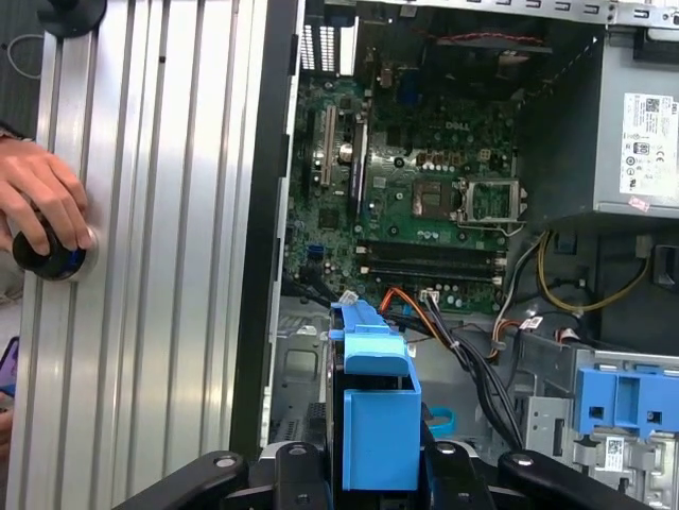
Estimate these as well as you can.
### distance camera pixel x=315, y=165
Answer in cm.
45.4 cm

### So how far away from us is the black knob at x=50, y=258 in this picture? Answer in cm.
42.7 cm

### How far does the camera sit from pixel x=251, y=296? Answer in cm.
29.9 cm

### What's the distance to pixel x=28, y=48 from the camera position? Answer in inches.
54.6 in

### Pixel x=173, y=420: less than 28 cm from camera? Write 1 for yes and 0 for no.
0

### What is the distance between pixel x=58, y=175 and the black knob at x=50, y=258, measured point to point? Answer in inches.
3.5 in

